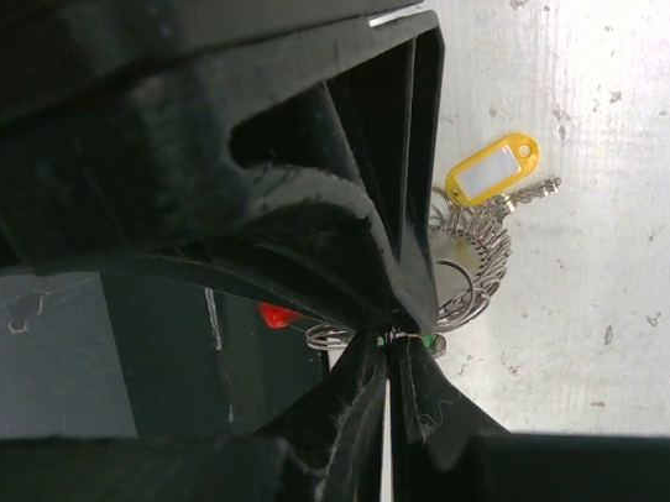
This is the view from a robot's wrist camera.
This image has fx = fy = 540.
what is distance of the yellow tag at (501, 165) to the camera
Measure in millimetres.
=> 267 mm
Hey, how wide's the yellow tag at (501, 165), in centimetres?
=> 2.2 cm
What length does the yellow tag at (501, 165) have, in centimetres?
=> 5.0 cm
